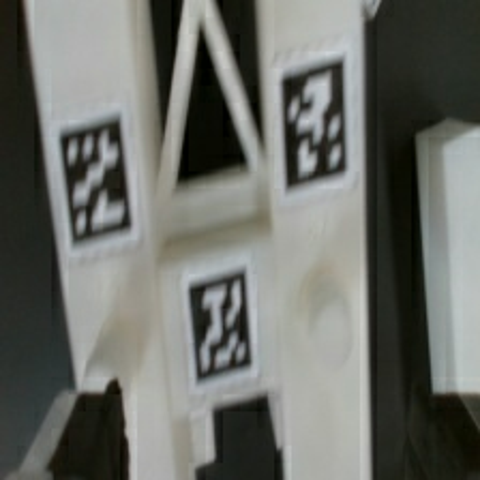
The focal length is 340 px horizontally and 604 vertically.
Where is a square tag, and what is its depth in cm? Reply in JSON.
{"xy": [221, 311], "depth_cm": 11.5}
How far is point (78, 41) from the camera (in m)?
0.102
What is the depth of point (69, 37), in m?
0.102
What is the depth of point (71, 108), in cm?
10.5
